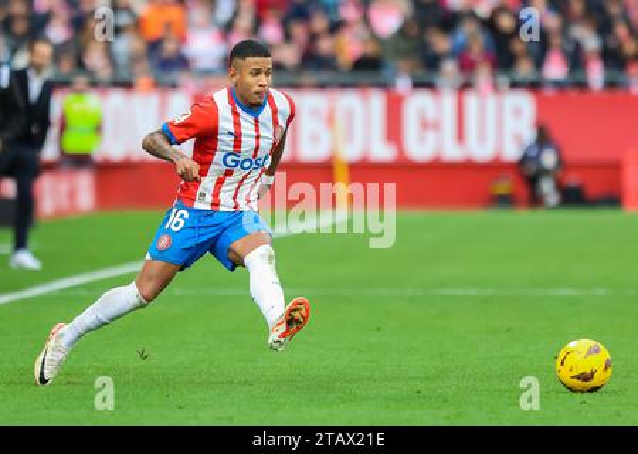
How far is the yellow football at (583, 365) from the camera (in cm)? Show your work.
Edge pixels: (555, 365), (612, 365)
Physical size ≈ 30.4 cm
Apparent size = 612 - 555 = 57 px
Focal length ≈ 1740 px
Depth = focal length × physical size / apparent size = 1740 × 30.4 / 57 = 928.0 cm
